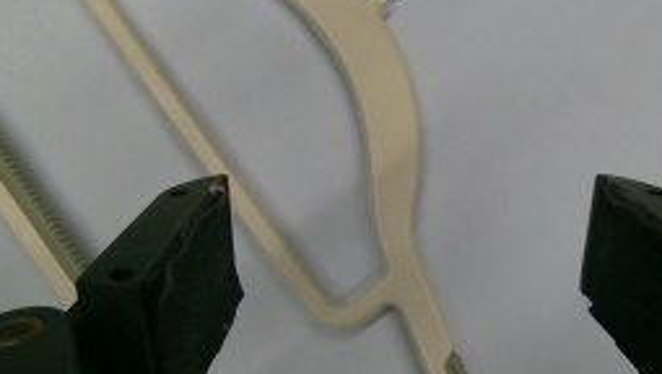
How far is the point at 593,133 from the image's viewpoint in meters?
0.18

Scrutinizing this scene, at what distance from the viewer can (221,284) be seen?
99mm

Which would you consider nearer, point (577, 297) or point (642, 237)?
point (642, 237)

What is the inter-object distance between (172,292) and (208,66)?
0.12 m

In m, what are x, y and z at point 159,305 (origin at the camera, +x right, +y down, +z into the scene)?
(-0.022, 0.016, 0.075)

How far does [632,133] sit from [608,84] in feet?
0.06

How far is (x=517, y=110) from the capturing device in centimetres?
17.8

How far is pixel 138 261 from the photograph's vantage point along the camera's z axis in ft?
0.25

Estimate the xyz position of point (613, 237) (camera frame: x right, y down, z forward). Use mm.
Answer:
(48, 9, 92)

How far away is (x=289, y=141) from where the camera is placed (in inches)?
7.11

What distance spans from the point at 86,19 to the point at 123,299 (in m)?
0.14

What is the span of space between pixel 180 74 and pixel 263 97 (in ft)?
0.09

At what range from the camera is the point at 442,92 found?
180 millimetres

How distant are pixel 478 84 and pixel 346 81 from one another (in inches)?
1.67

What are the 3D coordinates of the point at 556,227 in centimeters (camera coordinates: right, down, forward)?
(7.2, 1.3, 17.4)

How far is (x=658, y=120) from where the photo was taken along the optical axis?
0.18m

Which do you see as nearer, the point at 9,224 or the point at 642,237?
the point at 642,237

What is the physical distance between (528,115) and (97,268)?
0.468 ft

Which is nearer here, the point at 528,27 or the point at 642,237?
the point at 642,237

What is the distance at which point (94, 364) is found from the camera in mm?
74

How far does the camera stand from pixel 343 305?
0.17 meters
